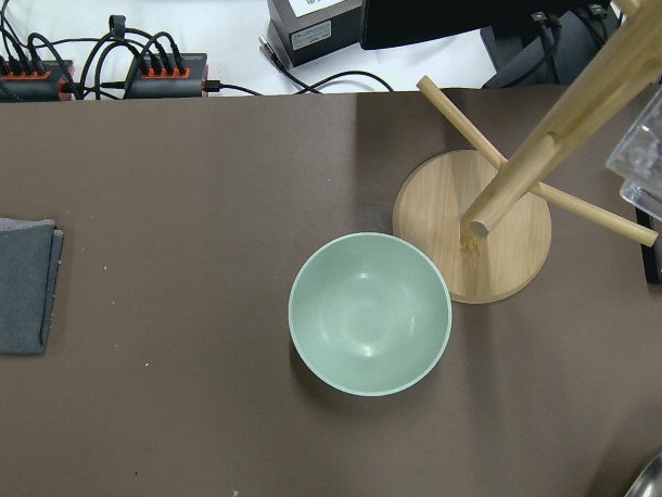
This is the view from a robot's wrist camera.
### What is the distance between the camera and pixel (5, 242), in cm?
48.0 centimetres

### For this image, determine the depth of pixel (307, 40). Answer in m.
0.604 metres

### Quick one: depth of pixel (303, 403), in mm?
454 millimetres

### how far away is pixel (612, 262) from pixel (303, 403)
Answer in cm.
32.1 centimetres

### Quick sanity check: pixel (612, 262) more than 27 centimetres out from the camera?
yes

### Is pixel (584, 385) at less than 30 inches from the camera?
yes

